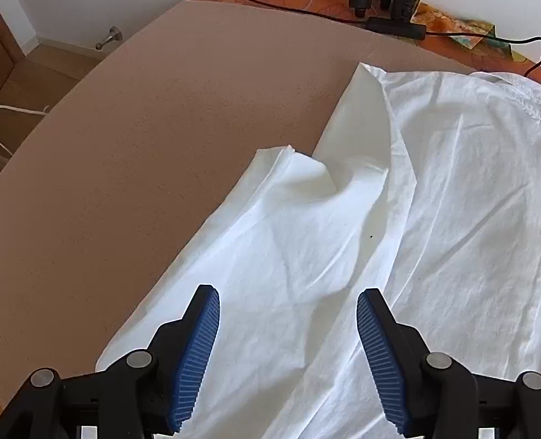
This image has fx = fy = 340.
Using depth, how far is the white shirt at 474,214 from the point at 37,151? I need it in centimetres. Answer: 43 centimetres.
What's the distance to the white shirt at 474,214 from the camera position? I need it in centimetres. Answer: 21 centimetres.
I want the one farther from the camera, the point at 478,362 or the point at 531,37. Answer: The point at 531,37.
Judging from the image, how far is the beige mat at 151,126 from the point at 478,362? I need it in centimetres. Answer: 33 centimetres.
